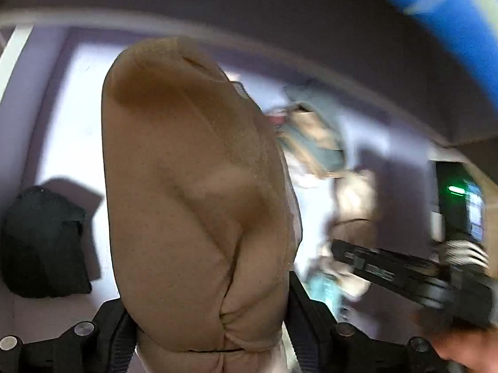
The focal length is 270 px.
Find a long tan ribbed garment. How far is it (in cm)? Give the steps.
Pixel: (201, 223)
Edges: (110, 239), (292, 224)
Size in pixels = sqrt((292 - 110)^2 + (239 - 224)^2) = 183 px
Physical size ≈ 6.0 cm
Distance = focal length * physical size / size in pixels = 270 * 6.0 / 183 = 8.9 cm
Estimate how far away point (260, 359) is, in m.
0.086
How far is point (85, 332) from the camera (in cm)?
7.2
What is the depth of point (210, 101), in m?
0.077
